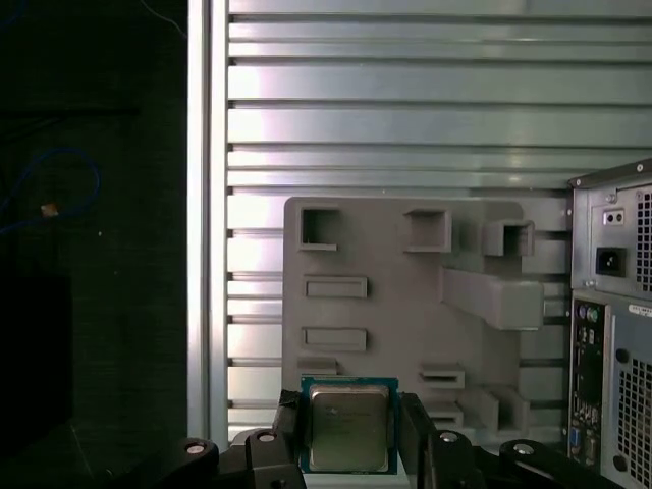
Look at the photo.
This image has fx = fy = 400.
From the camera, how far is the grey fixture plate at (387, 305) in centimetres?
That's 36.7 centimeters.
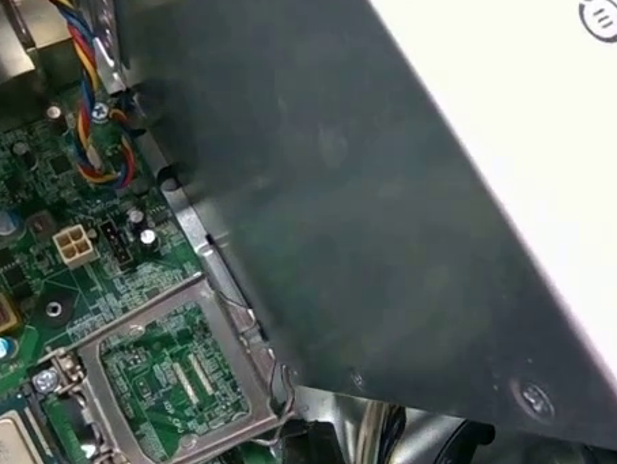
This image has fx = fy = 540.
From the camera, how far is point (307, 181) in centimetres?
That's 9.6 centimeters.
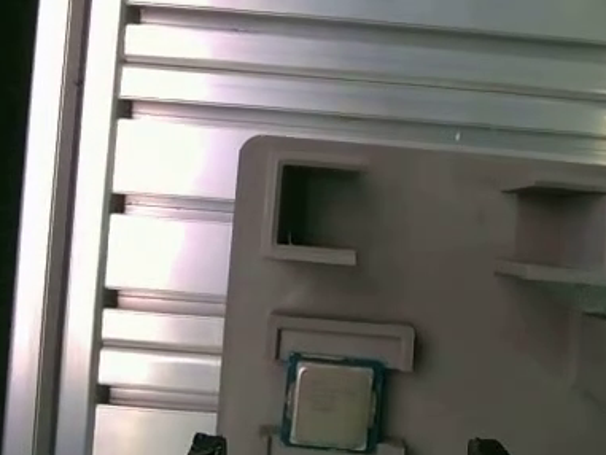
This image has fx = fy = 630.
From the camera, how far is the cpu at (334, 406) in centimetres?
That's 24.5 centimeters.
